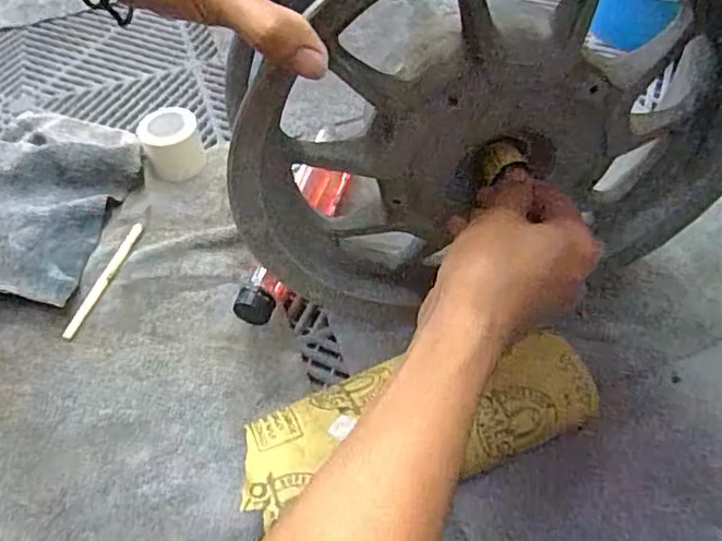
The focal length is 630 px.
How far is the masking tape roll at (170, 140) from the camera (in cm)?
61.2
